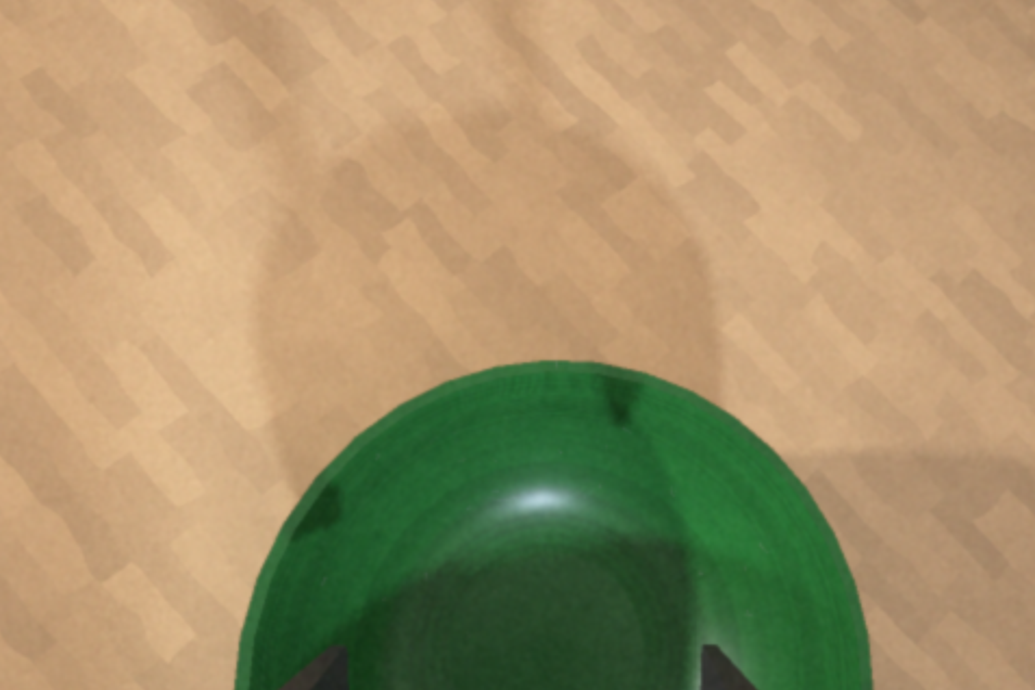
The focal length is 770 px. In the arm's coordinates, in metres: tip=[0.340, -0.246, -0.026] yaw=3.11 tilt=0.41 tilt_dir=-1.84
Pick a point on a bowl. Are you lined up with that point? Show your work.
Bowl: pixel (550, 645)
Going straight down, the gripper lands at: (511, 653)
Offset right in the picture ≈ 0.011 m
Offset up in the picture ≈ 0.002 m
Picture right, in the arm's axes = (cos(yaw), sin(yaw)) = (cos(3.11), sin(3.11)) = (-1.000, 0.032)
Picture up, in the arm's axes = (-sin(yaw), cos(yaw)) = (-0.032, -1.000)
Move = offset right × picture right + offset up × picture up = 0.011 × (-1.000, 0.032) + 0.002 × (-0.032, -1.000) = (-0.011, -0.002) m
Goal = tip + move = (0.340, -0.246) + (-0.011, -0.002) = (0.329, -0.248) m
Distance to move = √((-0.011)² + (-0.002)²) = 0.011 m
Lined up (within 0.02 m)? 0.011 < 0.02, so yes
